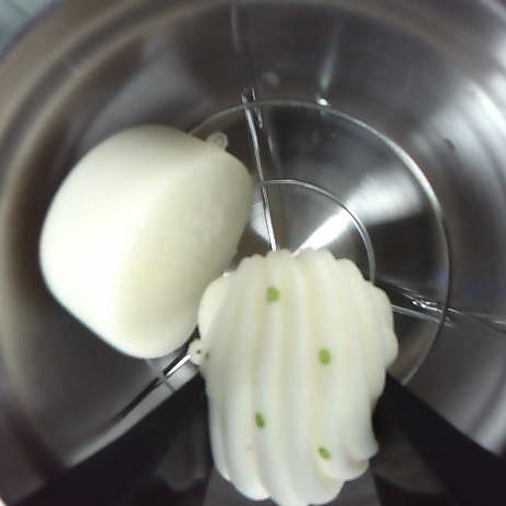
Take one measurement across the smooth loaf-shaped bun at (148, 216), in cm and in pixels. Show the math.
Real size ≈ 5.2 cm
Edge pixels: (88, 327), (193, 137)
Size in pixels = √((193 - 88)² + (327 - 137)²) = 217 px
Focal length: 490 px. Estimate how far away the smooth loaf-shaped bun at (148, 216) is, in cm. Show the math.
Depth = focal length × real size / size in pixels = 490 × 5.2 / 217 = 11.7 cm
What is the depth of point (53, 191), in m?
0.122
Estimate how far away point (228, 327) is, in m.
0.103
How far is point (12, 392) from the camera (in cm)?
12.1
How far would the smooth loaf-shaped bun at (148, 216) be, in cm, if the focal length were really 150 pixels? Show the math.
Depth = focal length × real size / size in pixels = 150 × 5.2 / 217 = 3.6 cm
